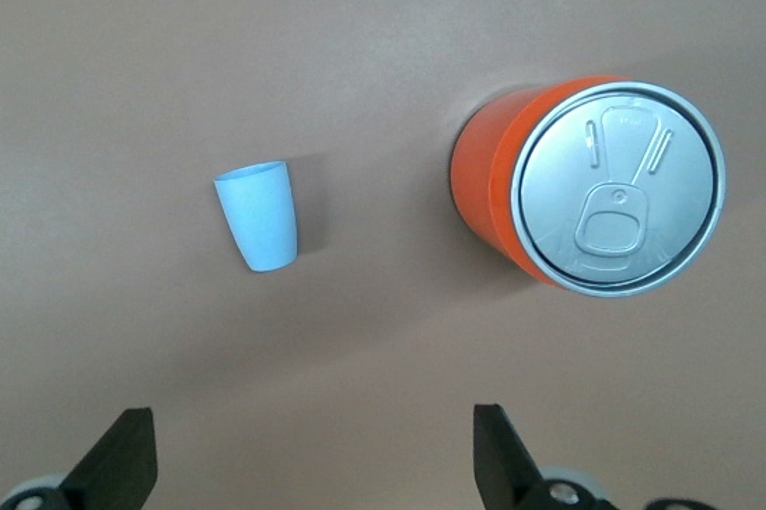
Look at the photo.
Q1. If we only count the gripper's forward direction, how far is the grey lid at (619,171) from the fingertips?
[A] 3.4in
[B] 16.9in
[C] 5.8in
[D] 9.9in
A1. D

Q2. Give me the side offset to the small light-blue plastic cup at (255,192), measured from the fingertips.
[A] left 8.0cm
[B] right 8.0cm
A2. A

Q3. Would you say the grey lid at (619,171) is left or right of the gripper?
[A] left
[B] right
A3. B

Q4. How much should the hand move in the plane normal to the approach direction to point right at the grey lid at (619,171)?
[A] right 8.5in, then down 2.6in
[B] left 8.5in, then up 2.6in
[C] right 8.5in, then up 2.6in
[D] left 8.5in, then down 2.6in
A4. C

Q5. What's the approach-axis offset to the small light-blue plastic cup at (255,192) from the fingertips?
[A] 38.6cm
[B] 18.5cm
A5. A

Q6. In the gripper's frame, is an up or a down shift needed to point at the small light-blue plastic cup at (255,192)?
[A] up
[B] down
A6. A

